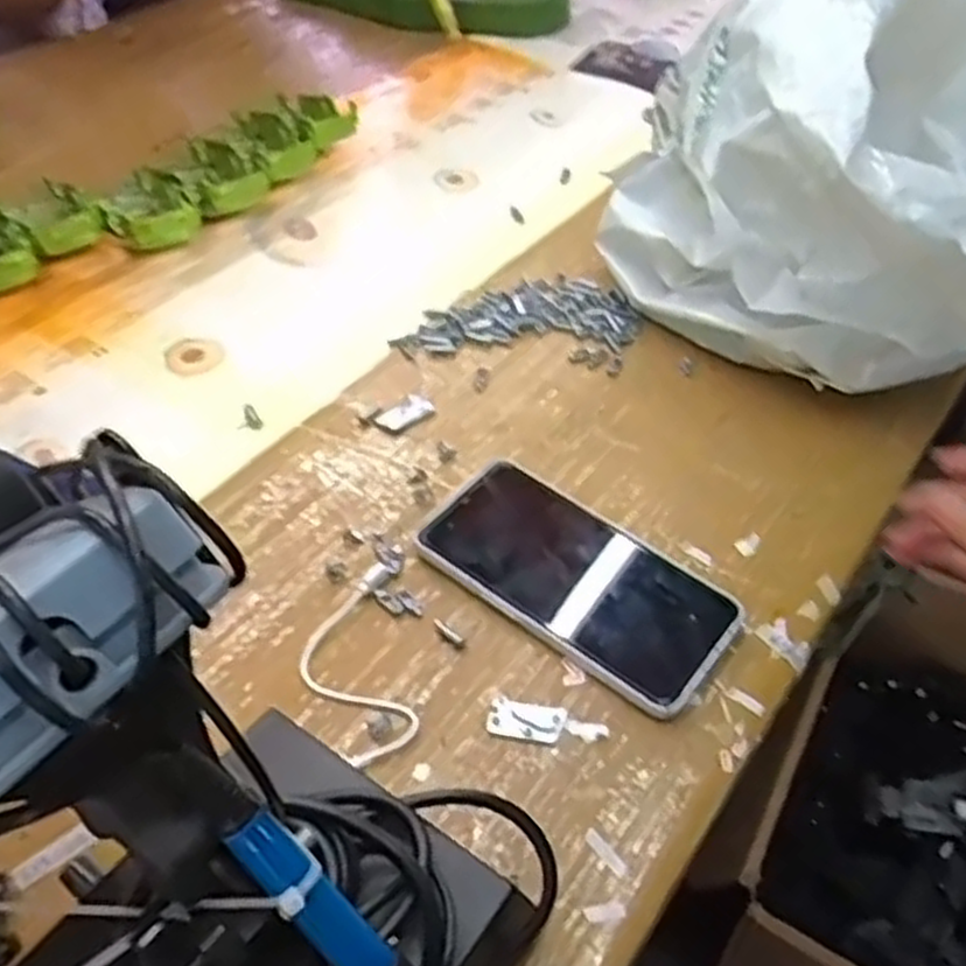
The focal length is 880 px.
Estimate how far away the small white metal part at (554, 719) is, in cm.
41.6
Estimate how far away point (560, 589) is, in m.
0.457
